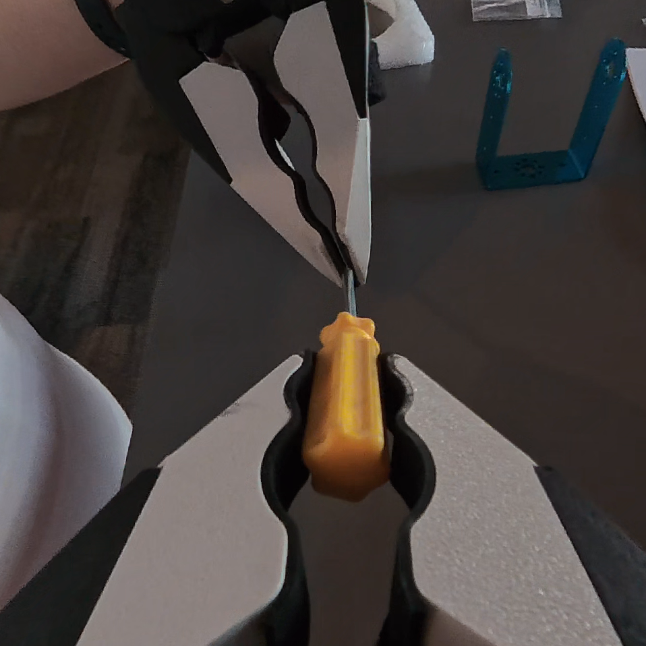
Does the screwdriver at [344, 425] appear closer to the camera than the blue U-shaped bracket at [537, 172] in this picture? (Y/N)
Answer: Y
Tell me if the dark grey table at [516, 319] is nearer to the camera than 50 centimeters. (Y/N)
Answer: Y
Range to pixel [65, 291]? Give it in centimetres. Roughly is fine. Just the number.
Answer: 183
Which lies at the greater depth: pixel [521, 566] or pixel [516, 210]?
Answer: pixel [516, 210]
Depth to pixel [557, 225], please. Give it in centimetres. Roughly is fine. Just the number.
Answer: 28
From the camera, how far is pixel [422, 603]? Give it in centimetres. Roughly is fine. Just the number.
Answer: 7
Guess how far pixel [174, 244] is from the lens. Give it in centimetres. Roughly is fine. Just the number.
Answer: 30
